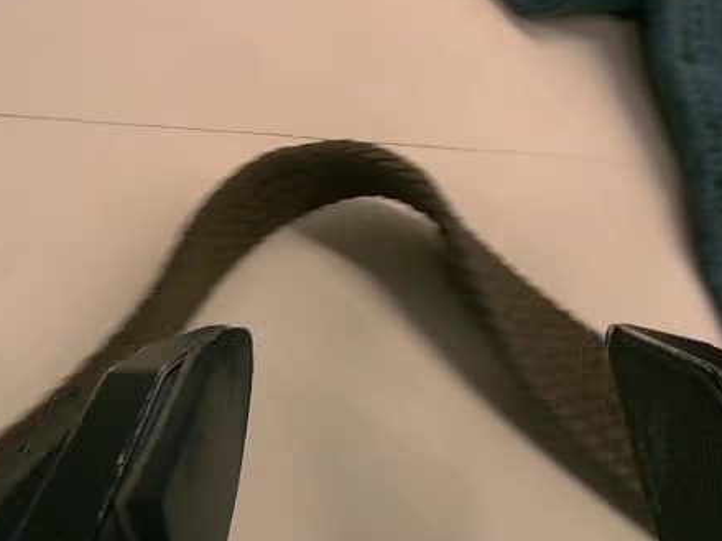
Query: does the surface at x=563, y=494 sit further than 0.19 m away from the lens
Answer yes or no.
Result: no
Query: The surface at x=708, y=114 from the surface at x=617, y=158, distance? Give it in meters. Reply in plain English.
Result: The distance separating the surface at x=708, y=114 and the surface at x=617, y=158 is roughly 0.03 m.
Query: Between the surface at x=696, y=490 and the surface at x=675, y=129, how far is it? Give it in meters. Reply in plain English.
Result: The actual distance between the surface at x=675, y=129 and the surface at x=696, y=490 is close to 0.15 m.
Query: Is it the case that the surface at x=481, y=250 is closer to the camera than the surface at x=708, y=114? Answer yes or no.
Result: yes
Query: Estimate the camera's range to the surface at x=630, y=60. Give it in meters. Reply in plain English.
Result: The depth of the surface at x=630, y=60 is 0.20 m.
Query: Guess how far the surface at x=675, y=129 is from the lens. Give it in meters. Reply in plain English.
Result: Looking through the camera, the surface at x=675, y=129 is about 0.19 m away.
